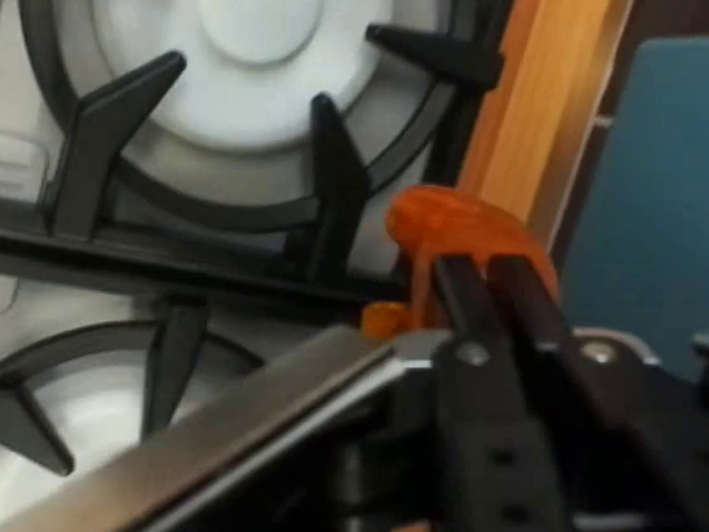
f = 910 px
1. The spot at pixel (537,145) vs the grates at (103,122), which is nearer the lens?
A) the grates at (103,122) B) the spot at pixel (537,145)
A
2. Please tell me the depth of the spot at pixel (492,182) as seen from the camera.
A) 25 cm B) 36 cm C) 13 cm D) 18 cm
A
3. Which of the two, the spot at pixel (68,31) or the spot at pixel (541,29), is further from the camera?
A) the spot at pixel (68,31) B) the spot at pixel (541,29)
B
4. what's the real distance the spot at pixel (541,29) to the spot at pixel (492,182)
A) 8 cm B) 4 cm
B
5. Quick one: the spot at pixel (355,163) or the spot at pixel (492,273), which is farther out from the camera?
A) the spot at pixel (492,273) B) the spot at pixel (355,163)
B
6. How far is the spot at pixel (388,200) from me, looking through this camera?
A) 24 cm B) 13 cm
A
7. What's the spatial distance between the spot at pixel (355,163) and the grates at (103,122)?
A) 6 cm B) 14 cm C) 4 cm D) 9 cm
A
8. If you stretched a string from the spot at pixel (492,273) straight to the spot at pixel (388,200), how long would it be?
A) 9 cm B) 2 cm C) 1 cm D) 4 cm
A
